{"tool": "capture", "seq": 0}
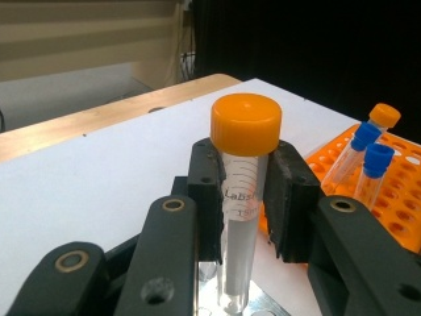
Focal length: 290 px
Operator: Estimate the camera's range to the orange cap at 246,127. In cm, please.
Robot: 8
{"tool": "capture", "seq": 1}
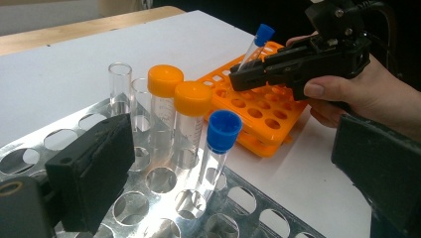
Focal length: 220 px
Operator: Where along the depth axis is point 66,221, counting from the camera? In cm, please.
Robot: 6
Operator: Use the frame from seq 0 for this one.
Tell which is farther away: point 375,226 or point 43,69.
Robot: point 43,69
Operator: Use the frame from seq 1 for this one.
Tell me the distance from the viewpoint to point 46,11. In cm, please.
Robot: 154
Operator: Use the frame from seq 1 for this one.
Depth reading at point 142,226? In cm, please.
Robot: 11
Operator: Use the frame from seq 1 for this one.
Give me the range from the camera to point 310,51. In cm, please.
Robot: 24
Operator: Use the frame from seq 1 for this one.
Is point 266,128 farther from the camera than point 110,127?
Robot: yep
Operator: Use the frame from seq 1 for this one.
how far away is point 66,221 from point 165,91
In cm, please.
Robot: 8
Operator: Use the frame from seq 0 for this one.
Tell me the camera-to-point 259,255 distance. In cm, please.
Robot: 26
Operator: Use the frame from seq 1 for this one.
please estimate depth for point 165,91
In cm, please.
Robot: 12
